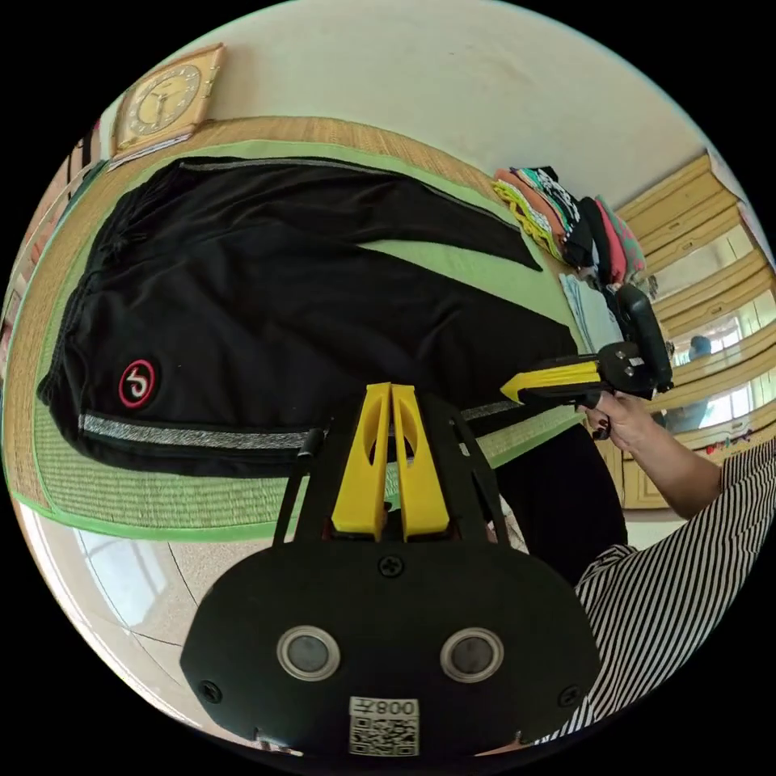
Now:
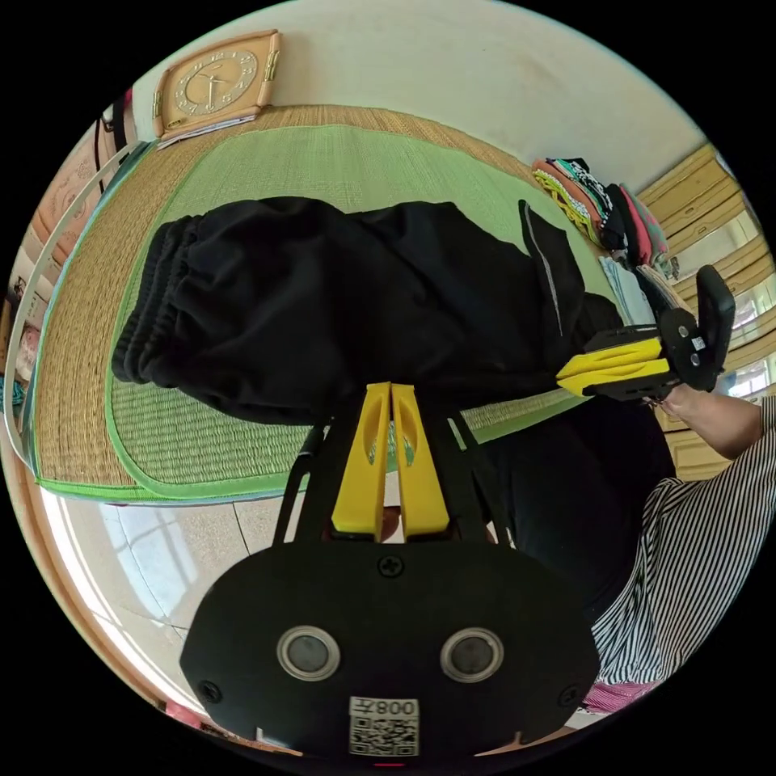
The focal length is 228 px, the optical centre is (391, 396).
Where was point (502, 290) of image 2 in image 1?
[359, 330]
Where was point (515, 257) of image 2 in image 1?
[403, 280]
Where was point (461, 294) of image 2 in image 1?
[282, 347]
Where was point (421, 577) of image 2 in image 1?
on the gripper
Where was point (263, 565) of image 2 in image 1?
on the gripper
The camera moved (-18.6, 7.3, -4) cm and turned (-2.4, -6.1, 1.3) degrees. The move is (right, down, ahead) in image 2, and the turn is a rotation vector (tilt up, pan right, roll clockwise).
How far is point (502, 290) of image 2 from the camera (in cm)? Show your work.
Same point in image 1: (359, 330)
Lens distortion: too large to triangulate
Depth ≈ 31.1 cm
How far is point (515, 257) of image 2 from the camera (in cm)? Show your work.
Same point in image 1: (403, 280)
Lens distortion: too large to triangulate
Depth ≈ 34.5 cm
